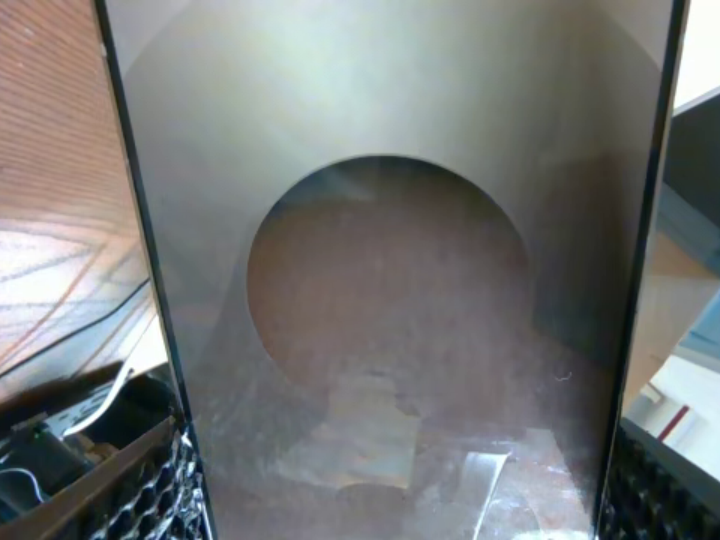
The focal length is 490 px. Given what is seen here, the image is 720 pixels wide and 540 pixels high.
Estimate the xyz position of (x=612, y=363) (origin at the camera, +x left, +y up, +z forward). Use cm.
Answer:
(-4.1, -1.5, 7.6)

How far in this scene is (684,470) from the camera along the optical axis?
6.6 cm

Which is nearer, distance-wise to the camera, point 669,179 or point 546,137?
point 546,137

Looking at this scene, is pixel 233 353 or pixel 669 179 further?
pixel 669 179

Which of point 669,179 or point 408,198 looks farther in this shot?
point 669,179

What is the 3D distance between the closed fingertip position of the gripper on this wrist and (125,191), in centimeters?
37.7

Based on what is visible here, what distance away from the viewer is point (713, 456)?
5.999ft

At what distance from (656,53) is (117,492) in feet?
0.311

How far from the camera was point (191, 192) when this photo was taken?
0.248ft

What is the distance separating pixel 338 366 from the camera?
0.082 m

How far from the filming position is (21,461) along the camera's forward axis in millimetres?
482

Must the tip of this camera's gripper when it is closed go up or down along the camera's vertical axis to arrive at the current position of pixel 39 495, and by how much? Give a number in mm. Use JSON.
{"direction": "down", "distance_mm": 170}

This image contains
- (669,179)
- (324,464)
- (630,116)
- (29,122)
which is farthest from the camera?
(669,179)

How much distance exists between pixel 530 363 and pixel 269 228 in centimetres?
4.7

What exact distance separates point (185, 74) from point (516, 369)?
0.067 metres

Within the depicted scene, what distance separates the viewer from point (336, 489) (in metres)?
0.089

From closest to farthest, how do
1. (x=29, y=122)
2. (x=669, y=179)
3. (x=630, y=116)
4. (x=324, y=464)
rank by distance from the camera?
1. (x=630, y=116)
2. (x=324, y=464)
3. (x=29, y=122)
4. (x=669, y=179)

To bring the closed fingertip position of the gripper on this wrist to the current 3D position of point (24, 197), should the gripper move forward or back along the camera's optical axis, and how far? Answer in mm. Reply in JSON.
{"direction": "forward", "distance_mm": 220}

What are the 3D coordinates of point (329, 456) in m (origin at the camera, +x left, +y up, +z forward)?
(0.005, -0.033, 0.087)

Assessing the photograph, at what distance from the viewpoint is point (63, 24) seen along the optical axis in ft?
0.819

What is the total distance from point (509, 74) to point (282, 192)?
3.6 centimetres

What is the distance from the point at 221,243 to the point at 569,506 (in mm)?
76

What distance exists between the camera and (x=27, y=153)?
29.2 cm

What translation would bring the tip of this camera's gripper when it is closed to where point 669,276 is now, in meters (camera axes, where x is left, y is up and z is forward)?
(-0.652, 0.019, 0.879)

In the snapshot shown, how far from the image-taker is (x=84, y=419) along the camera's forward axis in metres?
0.579

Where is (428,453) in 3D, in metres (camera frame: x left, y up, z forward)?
(-0.012, -0.032, 0.085)
